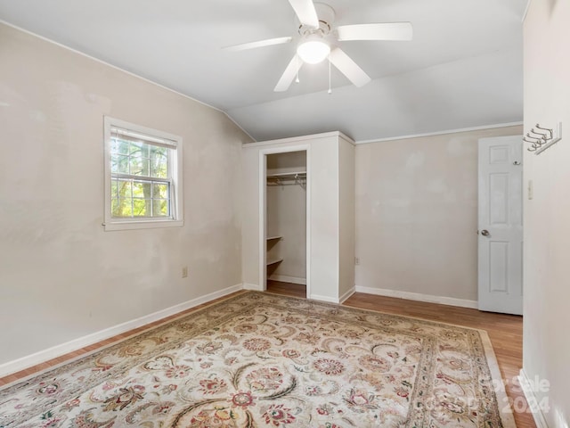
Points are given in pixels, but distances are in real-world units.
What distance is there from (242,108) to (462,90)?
8.54ft

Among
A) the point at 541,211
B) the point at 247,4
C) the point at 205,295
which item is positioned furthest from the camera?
the point at 205,295

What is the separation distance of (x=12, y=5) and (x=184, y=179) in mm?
1959

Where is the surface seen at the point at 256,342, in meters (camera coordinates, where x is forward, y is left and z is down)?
(2.69, 0.26, 1.16)

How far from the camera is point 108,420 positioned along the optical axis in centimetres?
172

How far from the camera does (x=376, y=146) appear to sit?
4.23 meters

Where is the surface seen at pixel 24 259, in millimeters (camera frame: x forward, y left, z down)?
(2305, 2009, 347)

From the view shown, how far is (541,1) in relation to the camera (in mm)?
1713

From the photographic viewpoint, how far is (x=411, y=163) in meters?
4.03

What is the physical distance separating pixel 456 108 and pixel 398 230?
5.42ft

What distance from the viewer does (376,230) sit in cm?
428

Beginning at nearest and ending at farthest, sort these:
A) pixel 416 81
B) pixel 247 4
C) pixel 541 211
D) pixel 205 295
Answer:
pixel 541 211 → pixel 247 4 → pixel 416 81 → pixel 205 295

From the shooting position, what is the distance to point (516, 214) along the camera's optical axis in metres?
3.41

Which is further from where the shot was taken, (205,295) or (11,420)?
(205,295)

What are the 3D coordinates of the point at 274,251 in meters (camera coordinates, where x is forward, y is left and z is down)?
(5.29, 0.18, 0.67)

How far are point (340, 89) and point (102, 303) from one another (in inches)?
131

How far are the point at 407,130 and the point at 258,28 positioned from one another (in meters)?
2.47

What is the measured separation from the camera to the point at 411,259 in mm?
4059

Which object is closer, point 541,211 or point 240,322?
point 541,211

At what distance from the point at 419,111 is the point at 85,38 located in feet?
11.2

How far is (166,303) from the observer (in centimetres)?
341

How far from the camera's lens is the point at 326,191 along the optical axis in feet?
12.7

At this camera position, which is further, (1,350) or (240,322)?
(240,322)
